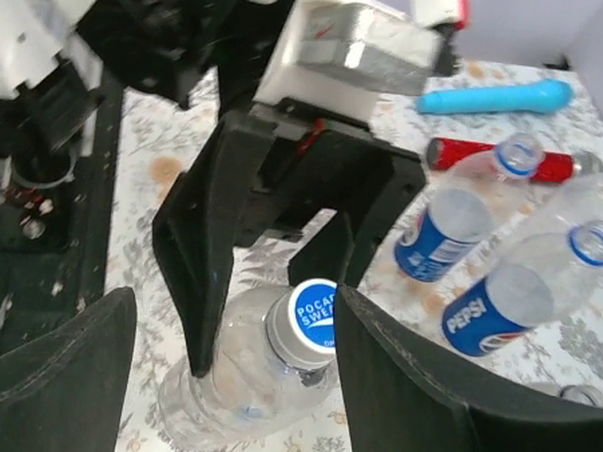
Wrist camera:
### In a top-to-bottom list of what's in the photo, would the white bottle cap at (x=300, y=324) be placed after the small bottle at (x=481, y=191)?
Yes.

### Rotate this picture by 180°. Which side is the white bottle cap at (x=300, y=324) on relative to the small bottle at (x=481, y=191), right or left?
Right.

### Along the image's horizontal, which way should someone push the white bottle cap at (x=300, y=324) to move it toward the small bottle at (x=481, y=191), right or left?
Right.

